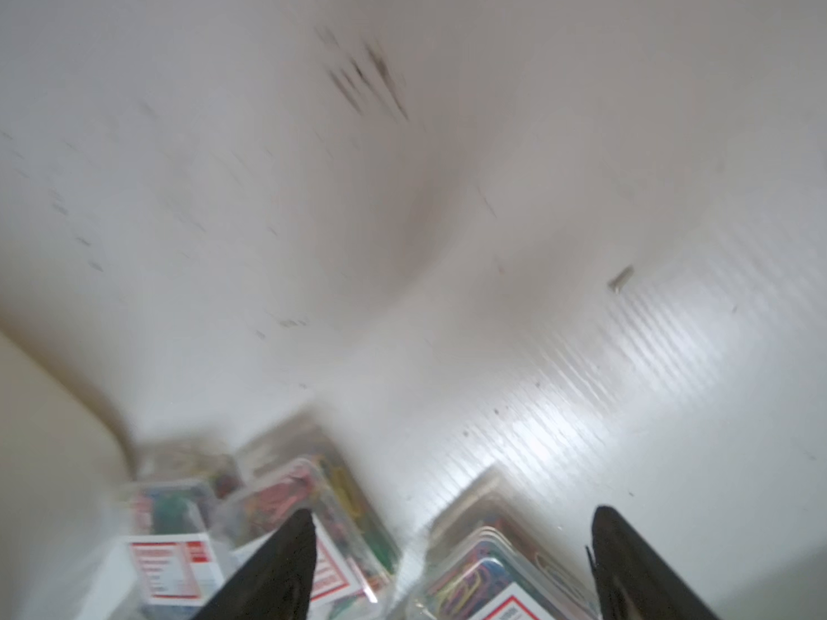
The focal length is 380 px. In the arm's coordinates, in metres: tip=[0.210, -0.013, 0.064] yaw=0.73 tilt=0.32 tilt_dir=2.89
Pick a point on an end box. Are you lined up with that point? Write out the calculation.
End box: at (509, 605)
Where the gripper would land: (474, 434)
Error right in the image ≈ 0.016 m
Error up in the image ≈ -0.069 m
Image right, in the arm's axes = (cos(yaw), sin(yaw)) = (cos(0.73), sin(0.73)) = (0.745, 0.667)
Image up, in the arm's axes = (-sin(yaw), cos(yaw)) = (-0.667, 0.745)
Move = error right * image right + error up * image up = 0.016 * (0.745, 0.667) + (-0.069) * (-0.667, 0.745) = (0.058, -0.041) m
Target = tip + move = (0.210, -0.013) + (0.058, -0.041) = (0.268, -0.054) m
Distance to move = sqrt(0.058^2 + (-0.041)^2) = 0.071 m
Lined up (within 0.02 m)? 0.071 >= 0.02, so no
